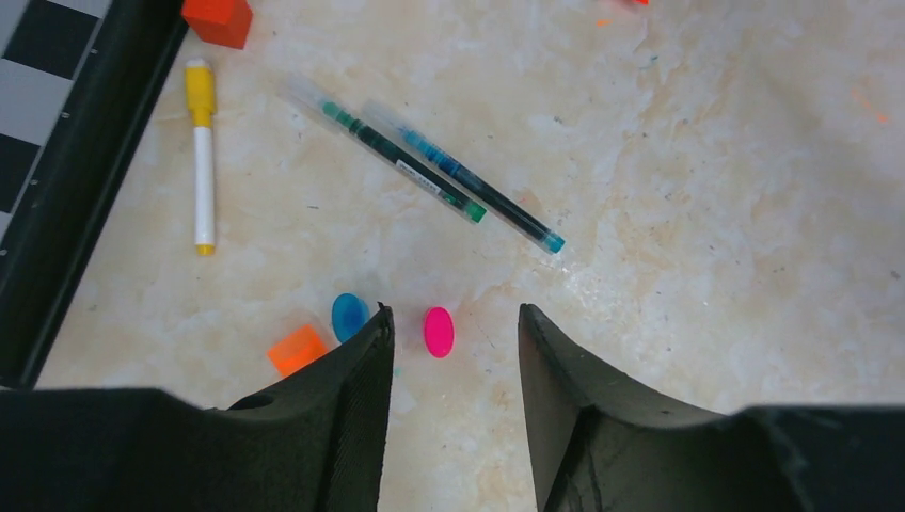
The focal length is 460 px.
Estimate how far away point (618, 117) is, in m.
0.289
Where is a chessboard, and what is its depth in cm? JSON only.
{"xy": [89, 48], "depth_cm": 22.9}
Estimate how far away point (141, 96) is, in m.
0.258
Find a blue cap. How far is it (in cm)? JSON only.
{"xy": [350, 308], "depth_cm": 23.4}
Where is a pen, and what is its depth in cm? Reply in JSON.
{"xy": [306, 95], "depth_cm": 26.8}
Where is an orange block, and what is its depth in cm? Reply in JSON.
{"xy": [218, 32], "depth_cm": 25.9}
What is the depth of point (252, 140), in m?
0.268
